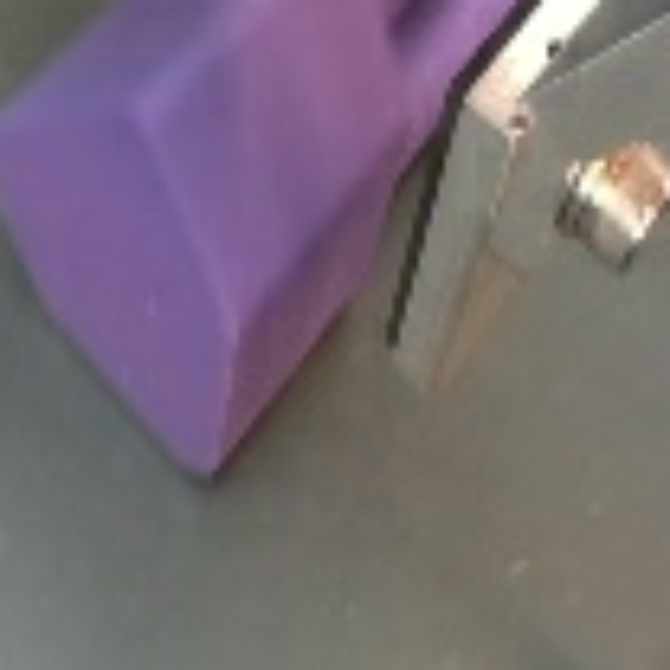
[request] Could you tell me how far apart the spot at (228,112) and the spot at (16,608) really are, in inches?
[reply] Around 2.6 inches.
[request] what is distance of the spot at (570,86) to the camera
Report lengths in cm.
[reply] Around 9.8 centimeters.
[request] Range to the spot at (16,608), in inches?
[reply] Around 5.9 inches.
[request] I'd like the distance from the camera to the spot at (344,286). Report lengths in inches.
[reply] Around 6.4 inches.
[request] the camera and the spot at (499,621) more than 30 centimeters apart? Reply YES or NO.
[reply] NO.
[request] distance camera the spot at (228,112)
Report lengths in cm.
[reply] Around 12.6 centimeters.
